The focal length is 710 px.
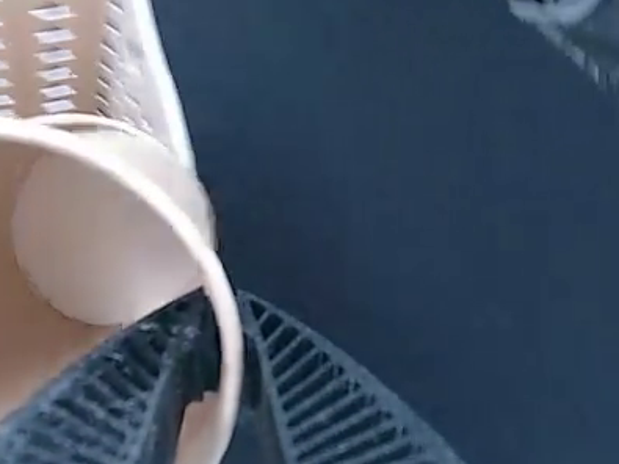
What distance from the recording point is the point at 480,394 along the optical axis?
38.6cm

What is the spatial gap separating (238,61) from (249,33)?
0.02m

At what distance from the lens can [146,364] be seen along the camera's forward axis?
109mm

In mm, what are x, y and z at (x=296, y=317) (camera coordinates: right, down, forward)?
(-7, 43, 365)

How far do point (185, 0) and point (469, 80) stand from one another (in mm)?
173

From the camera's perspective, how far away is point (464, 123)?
1.380 ft

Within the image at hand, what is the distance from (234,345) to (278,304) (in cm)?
24.5

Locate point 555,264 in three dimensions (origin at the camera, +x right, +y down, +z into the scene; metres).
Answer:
(0.139, 0.018, 0.416)

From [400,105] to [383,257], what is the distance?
90 millimetres

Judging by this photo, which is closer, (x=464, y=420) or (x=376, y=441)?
(x=376, y=441)

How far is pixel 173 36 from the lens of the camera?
0.38 m

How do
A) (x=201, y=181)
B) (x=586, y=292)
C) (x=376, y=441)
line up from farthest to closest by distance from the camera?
1. (x=586, y=292)
2. (x=201, y=181)
3. (x=376, y=441)

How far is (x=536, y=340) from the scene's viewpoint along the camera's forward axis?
1.319 feet

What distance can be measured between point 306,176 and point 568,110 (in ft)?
0.58

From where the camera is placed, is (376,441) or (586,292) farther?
(586,292)

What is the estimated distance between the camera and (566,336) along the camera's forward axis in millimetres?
408

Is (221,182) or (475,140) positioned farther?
(475,140)

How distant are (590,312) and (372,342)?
132 millimetres

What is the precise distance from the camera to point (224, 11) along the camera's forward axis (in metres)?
0.39

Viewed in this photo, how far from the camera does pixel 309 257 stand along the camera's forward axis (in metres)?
0.37

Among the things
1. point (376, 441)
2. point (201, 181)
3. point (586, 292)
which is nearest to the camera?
point (376, 441)

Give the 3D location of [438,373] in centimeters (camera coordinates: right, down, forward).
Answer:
(6.7, 7.4, 38.2)

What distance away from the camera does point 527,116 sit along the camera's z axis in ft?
1.42
